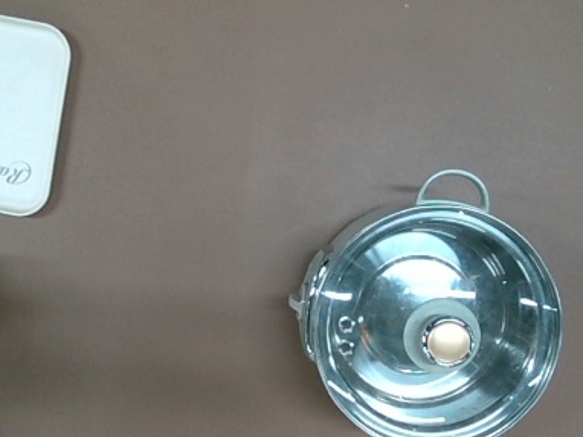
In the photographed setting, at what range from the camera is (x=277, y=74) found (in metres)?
0.698

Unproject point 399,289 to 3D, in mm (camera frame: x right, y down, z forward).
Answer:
(120, 79, 652)

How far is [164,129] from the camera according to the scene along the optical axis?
701mm

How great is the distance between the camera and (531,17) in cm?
68.8

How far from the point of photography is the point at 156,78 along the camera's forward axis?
2.304 feet

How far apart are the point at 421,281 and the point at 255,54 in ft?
1.057

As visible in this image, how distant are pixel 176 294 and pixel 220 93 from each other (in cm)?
23.8

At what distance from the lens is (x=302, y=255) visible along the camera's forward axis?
0.692 m

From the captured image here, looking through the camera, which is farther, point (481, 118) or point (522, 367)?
point (481, 118)

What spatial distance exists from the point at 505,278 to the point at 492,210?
0.113 meters

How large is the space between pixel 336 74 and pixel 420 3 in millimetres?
125

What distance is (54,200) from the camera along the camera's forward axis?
2.309 feet

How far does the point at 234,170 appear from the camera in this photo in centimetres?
69.7

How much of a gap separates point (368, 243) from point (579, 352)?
1.026 feet

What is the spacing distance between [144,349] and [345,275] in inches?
10.50

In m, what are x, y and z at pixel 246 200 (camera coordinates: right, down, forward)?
(-0.052, -0.019, 0.696)

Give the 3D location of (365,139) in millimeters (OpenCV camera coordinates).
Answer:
(86, -90, 692)

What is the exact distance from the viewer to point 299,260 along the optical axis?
0.692 meters

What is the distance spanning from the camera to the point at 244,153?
69.7 cm

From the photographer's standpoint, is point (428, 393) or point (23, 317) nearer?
point (428, 393)
